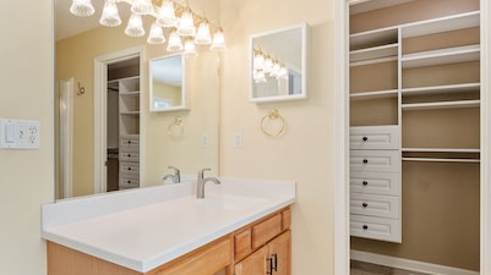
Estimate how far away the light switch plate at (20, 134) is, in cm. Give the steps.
Edge pixels: (0, 134), (41, 134)
Actual size: about 16.6 cm
Size in pixels = 41 - 0 = 41 px
Focal length: about 300 px
Distance from the camera = focal length * actual size / size in pixels = 300 * 16.6 / 41 = 121.5 cm
